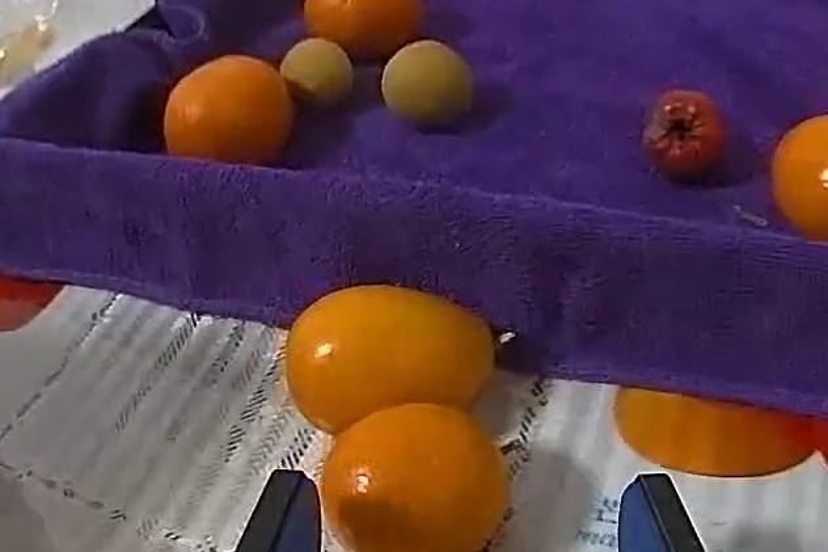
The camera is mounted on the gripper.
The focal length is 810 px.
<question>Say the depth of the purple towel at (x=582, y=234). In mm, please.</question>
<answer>Roughly 154 mm.</answer>
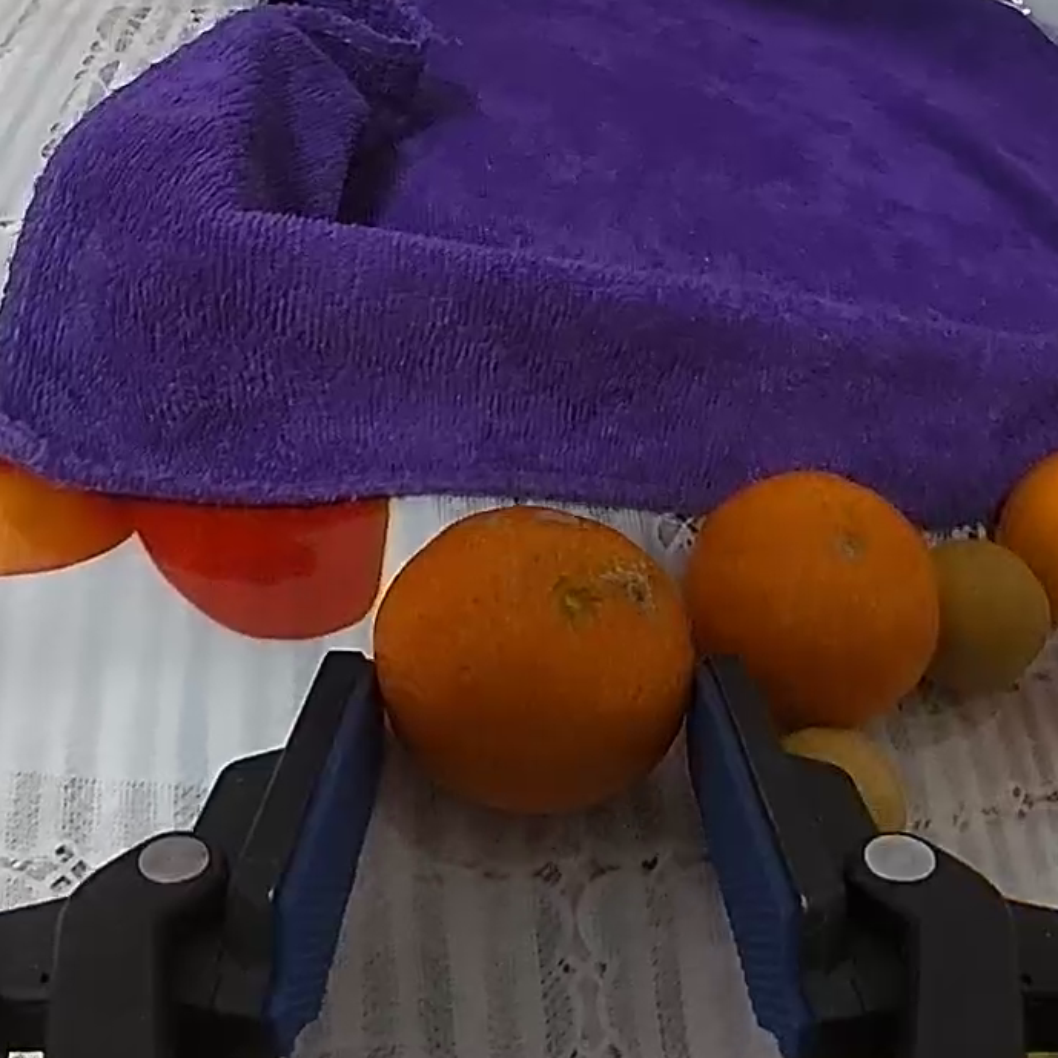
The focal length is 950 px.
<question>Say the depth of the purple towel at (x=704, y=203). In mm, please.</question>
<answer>Roughly 215 mm.</answer>
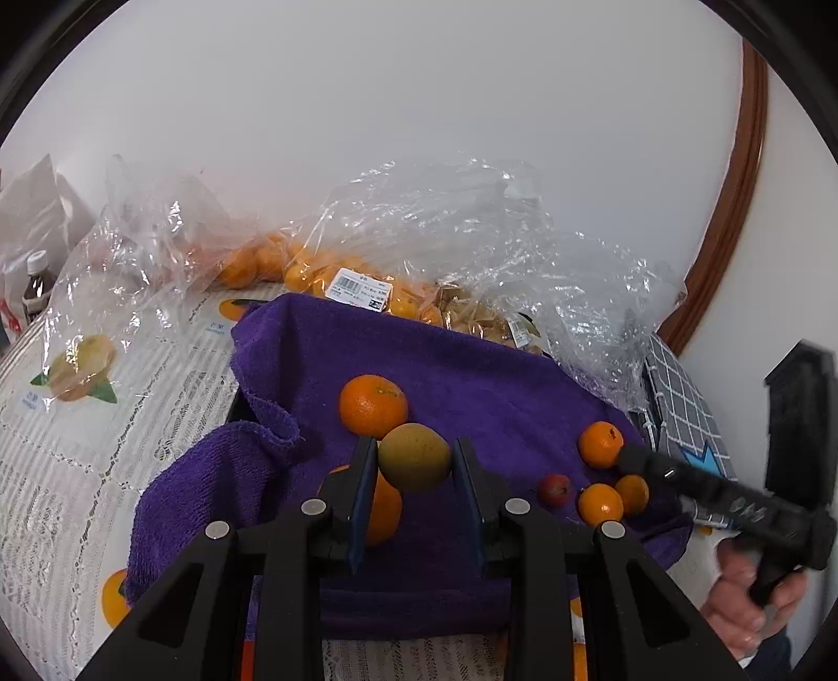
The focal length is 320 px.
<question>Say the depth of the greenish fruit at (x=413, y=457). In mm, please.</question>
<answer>Roughly 109 mm.</answer>
